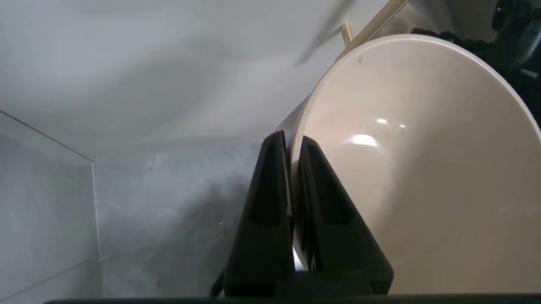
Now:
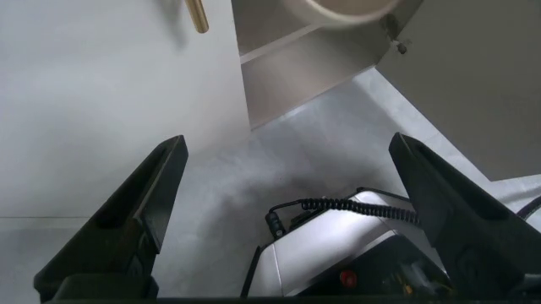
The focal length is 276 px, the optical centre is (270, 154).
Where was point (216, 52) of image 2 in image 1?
[311, 77]
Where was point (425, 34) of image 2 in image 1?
hidden
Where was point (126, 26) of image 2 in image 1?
[287, 42]
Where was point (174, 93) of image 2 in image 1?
[259, 92]
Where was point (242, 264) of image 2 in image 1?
[210, 251]
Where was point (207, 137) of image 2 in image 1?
[237, 129]
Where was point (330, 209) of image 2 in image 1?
hidden
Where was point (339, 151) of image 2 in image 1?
hidden
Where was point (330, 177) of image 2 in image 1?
hidden
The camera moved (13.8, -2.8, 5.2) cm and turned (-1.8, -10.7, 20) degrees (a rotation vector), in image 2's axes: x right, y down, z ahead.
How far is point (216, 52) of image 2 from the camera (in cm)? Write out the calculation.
Match in image 1: (311, 77)
Lens distortion: small
With the camera's turn undone = (311, 77) rotated by (1.8, 10.7, -20) degrees = (333, 46)
Parallax in x = 333 - 216 = 117 px
Pixels from centre = 333 - 270 = 63 px
Depth = (focal length * move right - pixels from centre * move ahead) / parallax = (276 * 13.8 - 63 * 5.2) / 117 = (3808.8 - 327.6) / 117 = 3481.2 / 117 = 29.8 cm
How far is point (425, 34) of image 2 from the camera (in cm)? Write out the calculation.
Match in image 1: hidden, so can't triangulate
Estimated depth ~ 50.7 cm
